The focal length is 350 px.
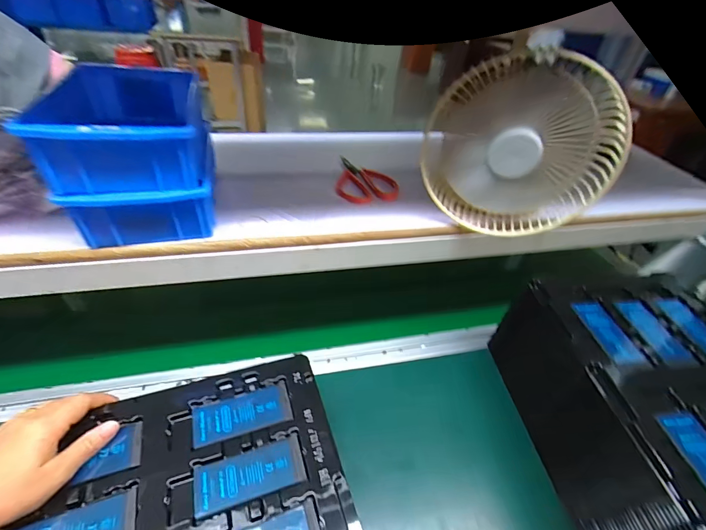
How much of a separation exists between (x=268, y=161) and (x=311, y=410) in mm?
376

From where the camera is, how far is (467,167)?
419 mm

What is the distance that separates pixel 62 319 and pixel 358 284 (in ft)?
2.31

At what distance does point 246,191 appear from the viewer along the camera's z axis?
0.55 meters

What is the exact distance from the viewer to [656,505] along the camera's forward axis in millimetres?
313

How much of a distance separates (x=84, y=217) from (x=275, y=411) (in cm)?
27.0

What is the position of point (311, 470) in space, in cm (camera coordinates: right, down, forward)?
(-4.0, 20.0, 34.0)

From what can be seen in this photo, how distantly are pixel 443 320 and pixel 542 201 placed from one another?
1.302ft

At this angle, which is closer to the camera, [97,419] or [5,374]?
[97,419]

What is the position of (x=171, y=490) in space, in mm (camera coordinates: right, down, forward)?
(-166, 207, 320)

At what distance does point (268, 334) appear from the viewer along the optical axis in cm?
100.5

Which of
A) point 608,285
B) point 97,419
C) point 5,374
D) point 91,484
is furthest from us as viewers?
point 5,374

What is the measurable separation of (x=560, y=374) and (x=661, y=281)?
0.761 feet

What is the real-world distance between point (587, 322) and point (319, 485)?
1.194ft

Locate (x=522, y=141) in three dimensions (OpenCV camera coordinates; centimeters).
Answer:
(17.8, -12.9, 36.6)

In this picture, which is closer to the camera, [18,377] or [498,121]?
[498,121]

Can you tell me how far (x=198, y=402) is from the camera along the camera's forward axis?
38.0cm

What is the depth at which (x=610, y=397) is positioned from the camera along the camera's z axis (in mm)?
362

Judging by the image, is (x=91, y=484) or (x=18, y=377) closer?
(x=91, y=484)

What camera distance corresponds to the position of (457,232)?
46.0 centimetres

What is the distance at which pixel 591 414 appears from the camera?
0.39 m

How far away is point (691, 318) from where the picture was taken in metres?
0.46

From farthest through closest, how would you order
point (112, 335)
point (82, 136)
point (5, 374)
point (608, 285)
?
1. point (112, 335)
2. point (5, 374)
3. point (608, 285)
4. point (82, 136)
